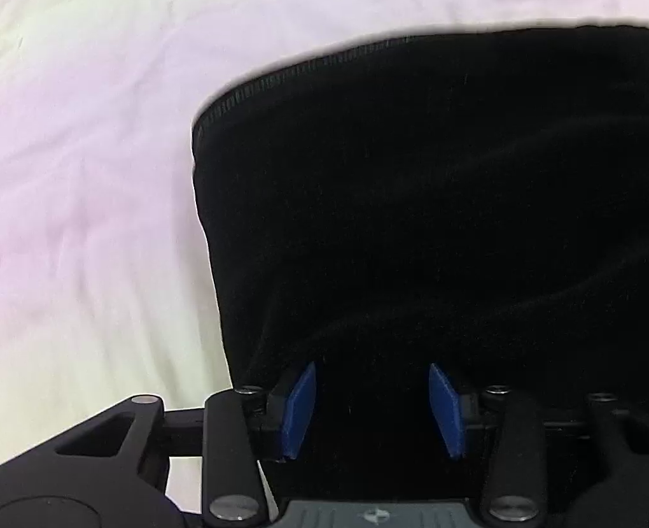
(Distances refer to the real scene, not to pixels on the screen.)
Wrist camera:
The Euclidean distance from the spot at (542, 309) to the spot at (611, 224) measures 5.3 cm.
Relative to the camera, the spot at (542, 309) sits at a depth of 16.7 cm.
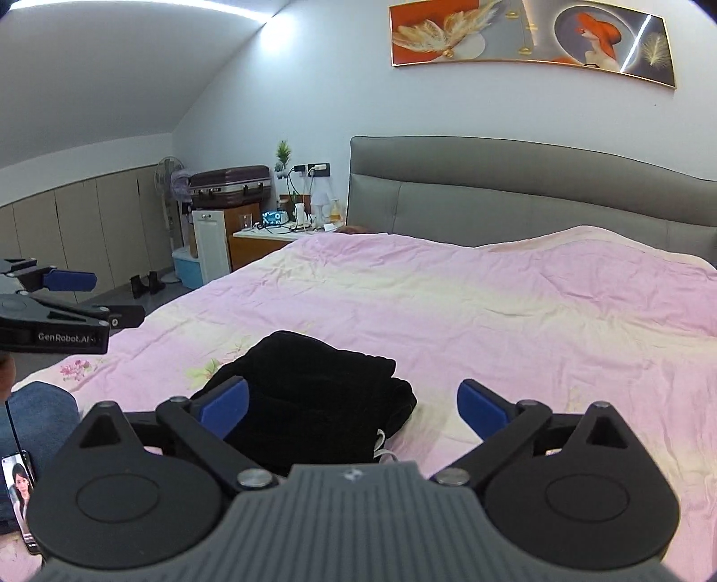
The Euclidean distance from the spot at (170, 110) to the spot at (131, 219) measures 104.3 cm.
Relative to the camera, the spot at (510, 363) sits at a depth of 61.0 cm.
